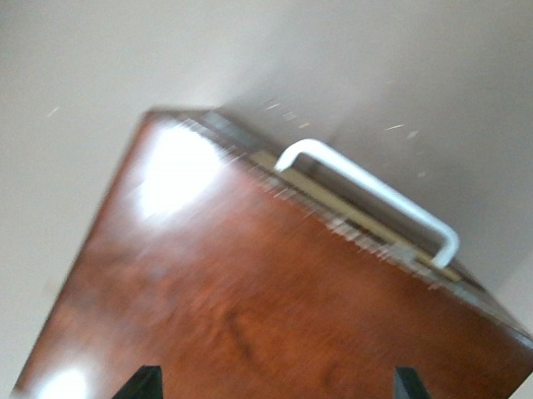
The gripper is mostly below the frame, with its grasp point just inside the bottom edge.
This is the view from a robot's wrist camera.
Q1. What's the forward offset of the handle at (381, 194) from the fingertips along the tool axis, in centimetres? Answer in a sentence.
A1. Measured along the approach axis, the fingertips are short of the handle at (381, 194) by 15.8 centimetres.

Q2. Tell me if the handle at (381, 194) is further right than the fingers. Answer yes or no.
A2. yes

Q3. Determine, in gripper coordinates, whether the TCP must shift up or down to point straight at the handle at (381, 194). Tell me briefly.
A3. It's up in the gripper's frame.

